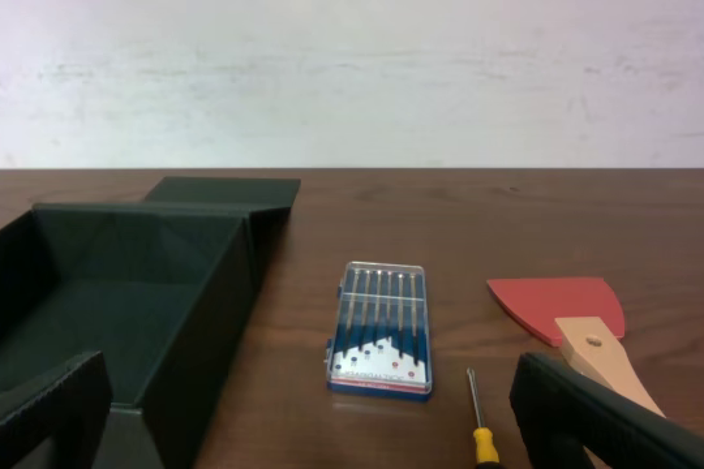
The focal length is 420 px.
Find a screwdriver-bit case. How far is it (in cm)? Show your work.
Pixel: (380, 344)
Edges: (336, 327), (428, 334)
Span in pixels = √((428 - 336)² + (334 - 327)²) = 92 px
True span ≈ 7.0 cm
Distance from the camera = focal length · true span / span in pixels = 420 · 7.0 / 92 = 32.0 cm
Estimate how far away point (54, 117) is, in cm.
60.1
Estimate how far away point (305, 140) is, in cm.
58.0
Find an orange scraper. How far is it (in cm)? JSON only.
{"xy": [565, 308], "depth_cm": 32.8}
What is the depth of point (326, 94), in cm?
54.6
